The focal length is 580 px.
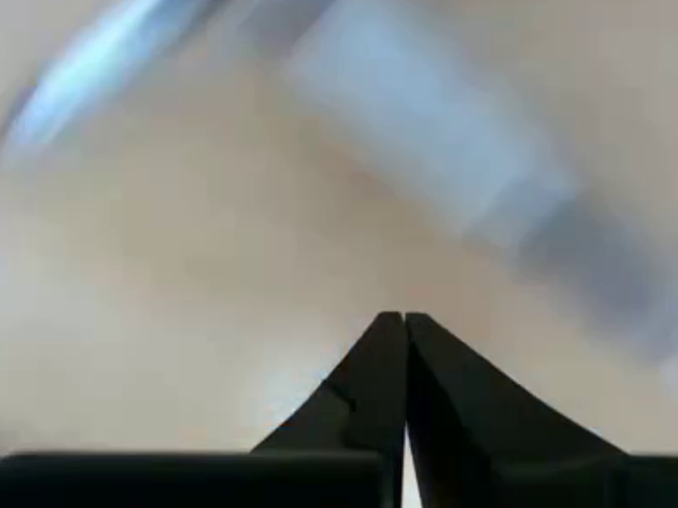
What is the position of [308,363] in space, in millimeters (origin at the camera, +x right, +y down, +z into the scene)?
(-8, 30, 159)

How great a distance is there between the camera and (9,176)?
14.8 centimetres

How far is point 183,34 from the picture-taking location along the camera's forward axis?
0.392 ft

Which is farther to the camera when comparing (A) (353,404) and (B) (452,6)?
(B) (452,6)

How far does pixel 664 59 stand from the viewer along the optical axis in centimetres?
10.3

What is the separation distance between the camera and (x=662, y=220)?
0.389ft

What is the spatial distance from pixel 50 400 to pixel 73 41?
0.12 meters

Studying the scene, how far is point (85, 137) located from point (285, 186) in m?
0.05

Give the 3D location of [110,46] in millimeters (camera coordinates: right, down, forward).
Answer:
(-50, -45, 124)

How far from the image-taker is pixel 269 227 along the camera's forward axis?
0.457 ft

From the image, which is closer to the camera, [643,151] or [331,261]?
[643,151]

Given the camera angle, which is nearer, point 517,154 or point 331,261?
point 517,154

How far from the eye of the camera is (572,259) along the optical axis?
127 millimetres

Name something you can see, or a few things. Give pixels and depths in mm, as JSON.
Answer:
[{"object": "loose wrapped toothbrushes", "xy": [137, 6], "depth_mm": 118}]

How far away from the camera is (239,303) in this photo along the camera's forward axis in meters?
0.15

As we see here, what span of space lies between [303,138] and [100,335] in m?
0.09

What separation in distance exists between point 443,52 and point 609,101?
3.4 centimetres

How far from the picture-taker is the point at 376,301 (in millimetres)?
144
